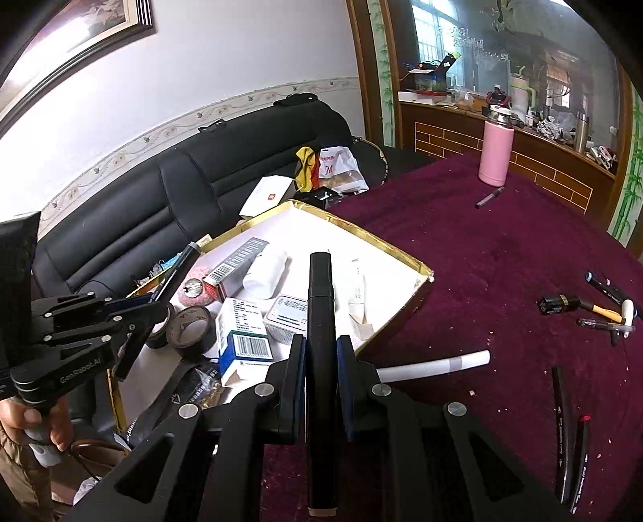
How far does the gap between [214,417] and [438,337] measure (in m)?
0.211

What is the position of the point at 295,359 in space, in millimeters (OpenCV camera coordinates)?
(-10, 40, 96)

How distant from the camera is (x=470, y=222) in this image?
0.343 metres

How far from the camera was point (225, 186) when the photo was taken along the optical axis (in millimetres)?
1005

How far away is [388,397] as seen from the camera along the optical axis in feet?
0.233

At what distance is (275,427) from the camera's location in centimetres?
6.2

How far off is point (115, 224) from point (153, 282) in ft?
2.701

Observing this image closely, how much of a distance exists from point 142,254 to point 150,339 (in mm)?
830

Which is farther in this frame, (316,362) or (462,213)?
(462,213)

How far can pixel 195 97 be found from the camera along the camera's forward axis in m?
0.944

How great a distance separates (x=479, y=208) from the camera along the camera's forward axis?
1.215ft

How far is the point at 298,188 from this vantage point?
116.8 cm

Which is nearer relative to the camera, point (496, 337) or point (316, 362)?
point (316, 362)

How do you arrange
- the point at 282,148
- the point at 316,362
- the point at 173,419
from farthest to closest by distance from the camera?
1. the point at 282,148
2. the point at 316,362
3. the point at 173,419

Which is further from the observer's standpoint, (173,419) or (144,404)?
(144,404)

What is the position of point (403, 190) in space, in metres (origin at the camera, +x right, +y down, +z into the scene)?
(0.150, -0.131, 0.426)

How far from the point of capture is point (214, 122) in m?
1.046

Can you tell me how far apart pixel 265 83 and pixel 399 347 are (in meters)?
1.490

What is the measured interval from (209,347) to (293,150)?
3.708ft

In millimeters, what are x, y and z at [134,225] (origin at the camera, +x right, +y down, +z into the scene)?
(-775, -162, 812)

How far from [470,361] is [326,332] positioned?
5.87 inches

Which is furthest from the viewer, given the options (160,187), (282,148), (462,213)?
(282,148)

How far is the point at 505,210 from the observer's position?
36.0 centimetres
